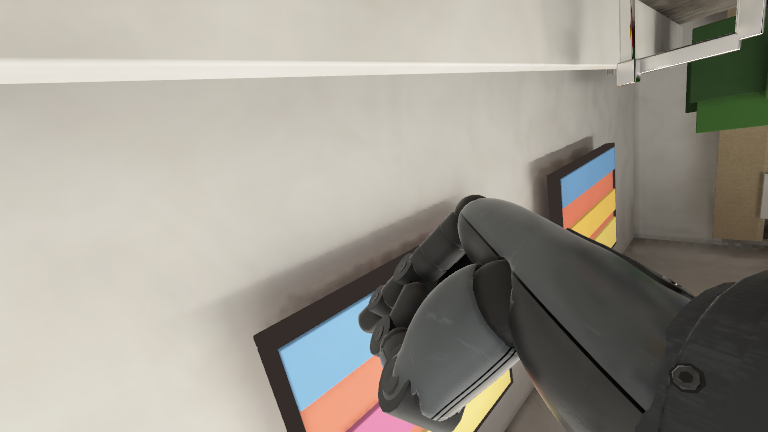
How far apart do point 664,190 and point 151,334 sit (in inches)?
172.24

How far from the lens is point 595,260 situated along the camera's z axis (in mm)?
67

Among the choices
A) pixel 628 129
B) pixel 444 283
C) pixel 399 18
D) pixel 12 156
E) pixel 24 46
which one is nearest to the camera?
pixel 444 283

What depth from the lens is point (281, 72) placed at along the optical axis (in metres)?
0.352

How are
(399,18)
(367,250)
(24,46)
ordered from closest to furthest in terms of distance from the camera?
(24,46)
(399,18)
(367,250)

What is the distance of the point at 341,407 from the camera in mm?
747

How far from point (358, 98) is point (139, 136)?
0.558 meters

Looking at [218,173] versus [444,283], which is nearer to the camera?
[444,283]

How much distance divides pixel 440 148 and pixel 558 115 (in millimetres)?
1216

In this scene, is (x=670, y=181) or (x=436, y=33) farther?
(x=670, y=181)

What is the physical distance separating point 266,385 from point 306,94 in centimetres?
78.3

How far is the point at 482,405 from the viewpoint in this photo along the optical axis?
1.162 m

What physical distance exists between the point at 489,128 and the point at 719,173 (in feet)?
9.468

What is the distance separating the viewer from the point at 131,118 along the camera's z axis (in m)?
0.569

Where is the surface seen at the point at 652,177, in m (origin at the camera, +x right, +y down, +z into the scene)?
(2.942, -0.422, 3.194)

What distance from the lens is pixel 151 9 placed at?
0.829ft

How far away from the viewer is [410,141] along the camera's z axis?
1.053 m

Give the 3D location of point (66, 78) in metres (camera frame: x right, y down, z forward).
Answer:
(-0.268, -0.116, 0.246)

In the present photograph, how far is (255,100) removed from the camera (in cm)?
71.2

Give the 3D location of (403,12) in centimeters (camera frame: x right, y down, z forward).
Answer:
(2.9, -30.4, 43.5)

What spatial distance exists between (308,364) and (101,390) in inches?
15.23

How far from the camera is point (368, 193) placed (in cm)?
94.5

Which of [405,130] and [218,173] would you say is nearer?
[218,173]
